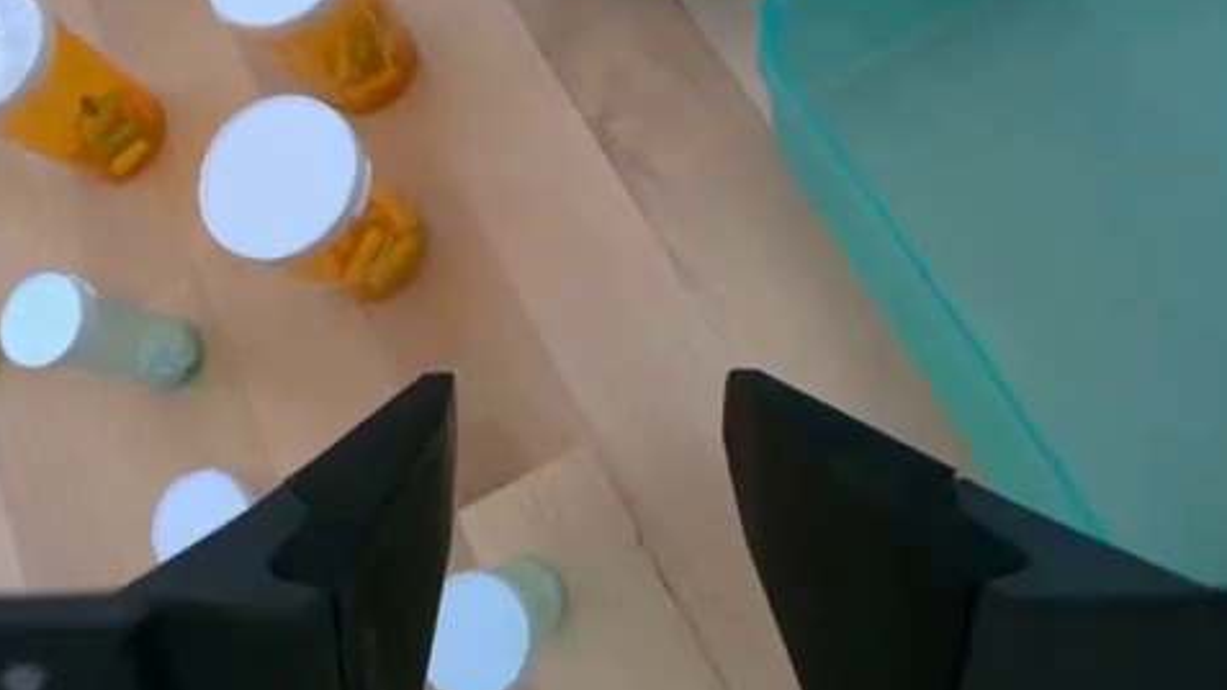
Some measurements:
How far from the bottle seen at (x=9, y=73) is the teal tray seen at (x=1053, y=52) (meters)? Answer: ~0.297 meters
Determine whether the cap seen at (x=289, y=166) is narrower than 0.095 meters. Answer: yep
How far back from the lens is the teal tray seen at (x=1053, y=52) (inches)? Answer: ~9.2 inches
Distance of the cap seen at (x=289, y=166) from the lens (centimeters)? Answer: ~20.4 centimeters
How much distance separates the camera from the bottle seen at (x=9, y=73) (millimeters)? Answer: ~234 millimeters
